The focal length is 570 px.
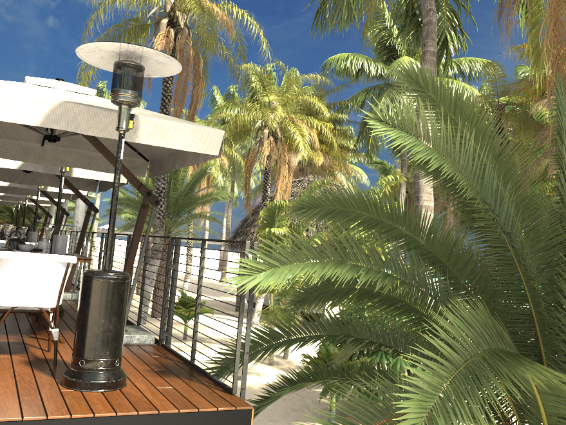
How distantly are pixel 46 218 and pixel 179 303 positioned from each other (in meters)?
4.36

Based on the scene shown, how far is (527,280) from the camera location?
394 cm

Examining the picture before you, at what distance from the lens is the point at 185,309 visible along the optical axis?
15691 millimetres

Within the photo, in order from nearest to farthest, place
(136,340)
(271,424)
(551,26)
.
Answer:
(136,340), (551,26), (271,424)

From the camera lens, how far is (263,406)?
15.8 feet

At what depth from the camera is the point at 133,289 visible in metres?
5.41

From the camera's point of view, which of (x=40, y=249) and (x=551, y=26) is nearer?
(x=40, y=249)

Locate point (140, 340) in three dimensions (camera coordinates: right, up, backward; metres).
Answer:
(-1.29, -1.15, -5.15)

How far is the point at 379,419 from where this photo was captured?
321 centimetres

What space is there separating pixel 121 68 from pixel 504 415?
3.86 meters

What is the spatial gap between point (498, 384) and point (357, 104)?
27243mm

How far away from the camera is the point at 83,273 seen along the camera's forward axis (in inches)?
142

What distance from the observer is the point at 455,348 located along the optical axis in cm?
267

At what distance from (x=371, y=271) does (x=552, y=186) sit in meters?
25.6

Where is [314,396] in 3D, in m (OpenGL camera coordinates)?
(0.61, -3.58, -11.27)

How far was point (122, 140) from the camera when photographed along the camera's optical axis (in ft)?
12.3

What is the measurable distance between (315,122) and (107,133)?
17.9m

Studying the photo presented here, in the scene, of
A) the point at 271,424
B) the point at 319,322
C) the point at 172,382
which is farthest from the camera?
the point at 271,424

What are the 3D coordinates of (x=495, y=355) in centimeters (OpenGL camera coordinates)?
(105, -70, -286)

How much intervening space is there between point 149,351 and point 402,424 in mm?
3115

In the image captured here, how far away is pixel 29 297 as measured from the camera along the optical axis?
3.99 metres

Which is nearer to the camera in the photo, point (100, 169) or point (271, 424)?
point (100, 169)

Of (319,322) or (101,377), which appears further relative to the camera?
(319,322)
